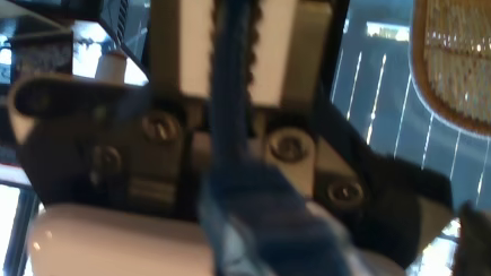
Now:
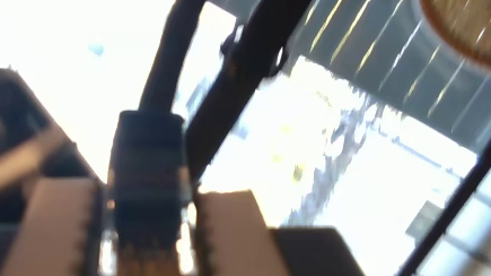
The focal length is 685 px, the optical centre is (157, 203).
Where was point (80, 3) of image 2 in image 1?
hidden
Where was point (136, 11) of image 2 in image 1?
hidden
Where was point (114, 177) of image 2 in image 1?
moved
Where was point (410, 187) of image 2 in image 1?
out of view
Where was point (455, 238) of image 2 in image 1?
out of view
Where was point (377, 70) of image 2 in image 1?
hidden
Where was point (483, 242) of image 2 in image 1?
out of view
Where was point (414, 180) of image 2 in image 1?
out of view
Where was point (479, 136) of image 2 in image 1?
out of view
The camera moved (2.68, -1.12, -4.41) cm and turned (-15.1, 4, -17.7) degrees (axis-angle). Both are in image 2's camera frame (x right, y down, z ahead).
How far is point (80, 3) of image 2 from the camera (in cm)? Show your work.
Match in image 1: hidden, so can't triangulate
Depth ~ 225.7 cm
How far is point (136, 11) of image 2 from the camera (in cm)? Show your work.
Match in image 1: hidden, so can't triangulate
Depth ~ 221.5 cm
